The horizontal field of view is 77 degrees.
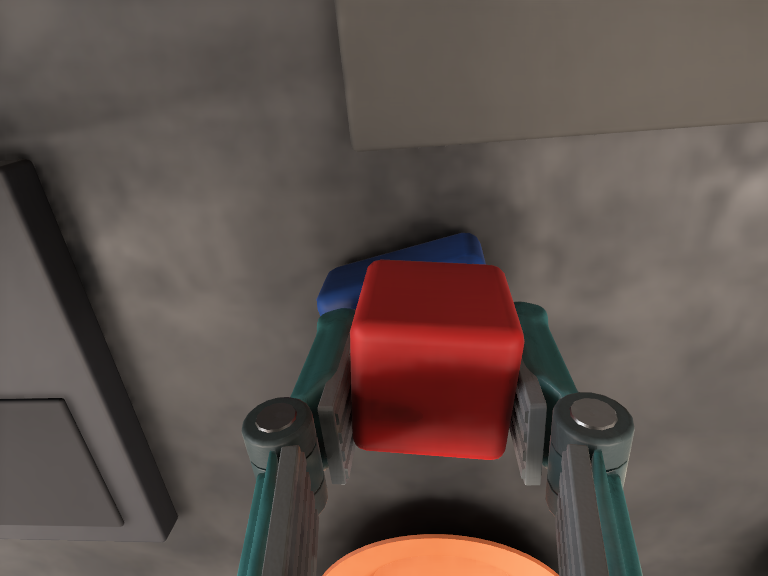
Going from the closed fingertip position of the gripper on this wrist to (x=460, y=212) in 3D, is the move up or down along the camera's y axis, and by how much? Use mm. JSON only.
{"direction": "up", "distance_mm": 47}

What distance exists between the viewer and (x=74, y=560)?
0.270 metres

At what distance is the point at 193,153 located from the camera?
0.159m

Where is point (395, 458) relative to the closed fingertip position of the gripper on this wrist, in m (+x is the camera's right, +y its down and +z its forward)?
(-0.008, 0.053, 0.080)

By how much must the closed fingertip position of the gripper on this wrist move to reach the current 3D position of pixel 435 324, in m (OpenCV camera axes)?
(-0.002, -0.015, -0.031)

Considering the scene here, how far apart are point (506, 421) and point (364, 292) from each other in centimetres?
4.5

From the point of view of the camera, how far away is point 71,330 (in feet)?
0.586

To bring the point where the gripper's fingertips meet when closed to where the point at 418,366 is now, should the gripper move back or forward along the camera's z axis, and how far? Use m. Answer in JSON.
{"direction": "back", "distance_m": 0.029}

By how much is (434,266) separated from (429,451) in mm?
47

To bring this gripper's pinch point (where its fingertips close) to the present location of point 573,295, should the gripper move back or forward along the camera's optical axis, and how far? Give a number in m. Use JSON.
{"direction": "forward", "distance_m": 0.037}

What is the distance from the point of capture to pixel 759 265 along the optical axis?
0.160 meters

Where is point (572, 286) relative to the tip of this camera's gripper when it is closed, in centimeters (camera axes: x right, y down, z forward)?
(5.3, -2.3, 3.5)

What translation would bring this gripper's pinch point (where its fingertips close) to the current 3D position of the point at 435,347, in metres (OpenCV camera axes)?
(-0.002, -0.010, -0.031)

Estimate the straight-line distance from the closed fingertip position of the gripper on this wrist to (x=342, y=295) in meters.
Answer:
0.037

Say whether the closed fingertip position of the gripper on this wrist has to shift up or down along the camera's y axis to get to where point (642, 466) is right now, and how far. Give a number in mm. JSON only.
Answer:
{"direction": "down", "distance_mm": 53}

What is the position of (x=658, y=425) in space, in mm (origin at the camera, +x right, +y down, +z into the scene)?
(110, 55, 193)

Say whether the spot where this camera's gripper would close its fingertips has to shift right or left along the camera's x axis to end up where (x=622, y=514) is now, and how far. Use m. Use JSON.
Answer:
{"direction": "right", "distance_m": 0.028}

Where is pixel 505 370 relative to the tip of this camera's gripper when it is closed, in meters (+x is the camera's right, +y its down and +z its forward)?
(0.013, -0.005, -0.030)

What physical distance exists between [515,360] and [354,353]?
35 mm

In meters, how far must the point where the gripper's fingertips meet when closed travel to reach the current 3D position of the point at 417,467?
0.100
